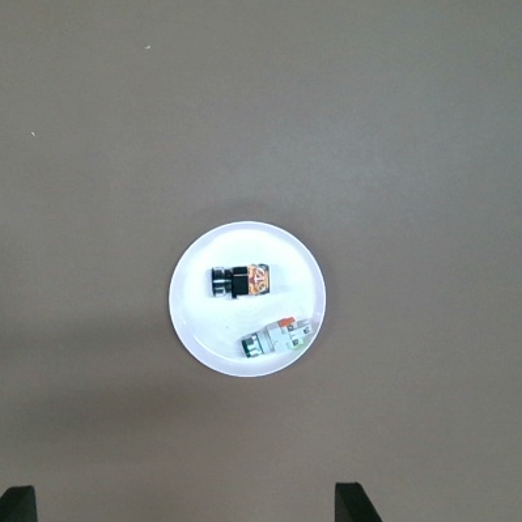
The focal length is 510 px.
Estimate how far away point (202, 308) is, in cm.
61.8
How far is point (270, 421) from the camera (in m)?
0.640
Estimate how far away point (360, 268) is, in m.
0.612
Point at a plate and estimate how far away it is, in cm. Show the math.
Location: (211, 323)
Edge pixels: (169, 298), (325, 298)
Apparent size = 325 - 169 = 156 px
Real size ≈ 18.7 cm
Distance = focal length × real size / apparent size = 510 × 18.7 / 156 = 61.1 cm
